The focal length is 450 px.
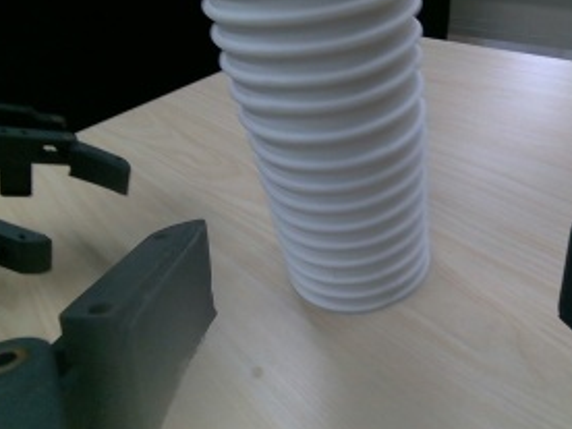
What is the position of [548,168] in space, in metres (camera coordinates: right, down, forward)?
(0.193, -0.034, 0.309)

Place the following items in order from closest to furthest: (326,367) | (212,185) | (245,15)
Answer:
(245,15)
(326,367)
(212,185)

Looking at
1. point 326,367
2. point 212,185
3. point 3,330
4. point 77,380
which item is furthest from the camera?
point 212,185

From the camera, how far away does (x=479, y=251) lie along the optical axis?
26.0 cm

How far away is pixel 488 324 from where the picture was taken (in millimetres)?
219

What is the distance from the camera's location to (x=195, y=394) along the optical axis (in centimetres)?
22.9

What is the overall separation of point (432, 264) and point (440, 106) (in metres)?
0.21

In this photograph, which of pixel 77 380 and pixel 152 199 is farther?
pixel 152 199

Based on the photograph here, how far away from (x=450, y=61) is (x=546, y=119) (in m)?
0.17

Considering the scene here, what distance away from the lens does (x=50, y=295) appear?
0.32 metres

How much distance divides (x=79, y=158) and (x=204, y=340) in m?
0.14

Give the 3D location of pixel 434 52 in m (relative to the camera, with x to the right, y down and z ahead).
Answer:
(0.180, -0.197, 0.527)

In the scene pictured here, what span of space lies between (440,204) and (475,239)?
0.04 m

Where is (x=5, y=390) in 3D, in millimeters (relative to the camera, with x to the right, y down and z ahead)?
(-34, 22, 60)

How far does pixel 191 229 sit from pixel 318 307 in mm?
169

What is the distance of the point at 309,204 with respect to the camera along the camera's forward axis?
0.21m

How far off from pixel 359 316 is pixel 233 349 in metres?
0.07

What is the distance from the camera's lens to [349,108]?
17.6cm

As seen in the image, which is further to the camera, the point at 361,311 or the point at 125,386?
the point at 361,311

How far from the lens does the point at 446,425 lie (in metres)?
0.18

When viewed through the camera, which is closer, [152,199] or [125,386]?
[125,386]

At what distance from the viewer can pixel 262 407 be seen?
214 mm

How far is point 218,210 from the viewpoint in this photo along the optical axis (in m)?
0.35
